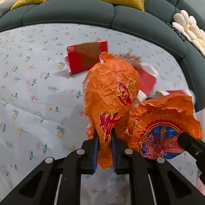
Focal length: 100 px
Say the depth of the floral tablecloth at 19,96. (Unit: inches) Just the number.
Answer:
6
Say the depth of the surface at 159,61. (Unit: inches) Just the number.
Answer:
11
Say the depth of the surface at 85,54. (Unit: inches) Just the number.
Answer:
7
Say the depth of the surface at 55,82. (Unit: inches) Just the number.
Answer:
7
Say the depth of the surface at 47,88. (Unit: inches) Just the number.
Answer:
7
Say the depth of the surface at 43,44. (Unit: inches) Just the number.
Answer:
9
